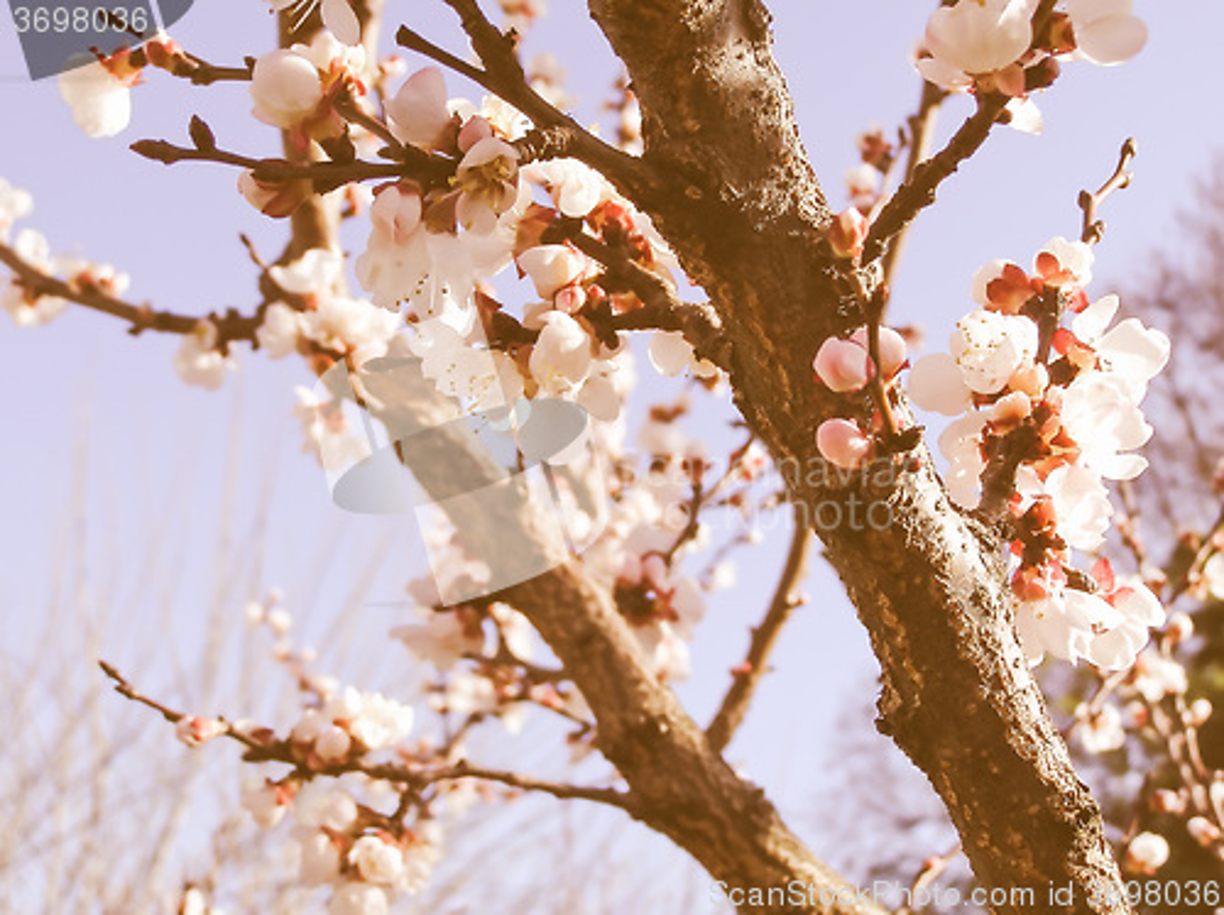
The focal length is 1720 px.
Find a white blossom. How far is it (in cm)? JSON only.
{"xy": [285, 89], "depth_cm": 39.6}
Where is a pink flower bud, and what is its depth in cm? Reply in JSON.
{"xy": [422, 111], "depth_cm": 40.4}
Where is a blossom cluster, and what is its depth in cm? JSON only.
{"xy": [1051, 439], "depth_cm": 42.3}
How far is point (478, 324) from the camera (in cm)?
46.4
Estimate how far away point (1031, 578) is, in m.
0.433
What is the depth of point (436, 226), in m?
0.411
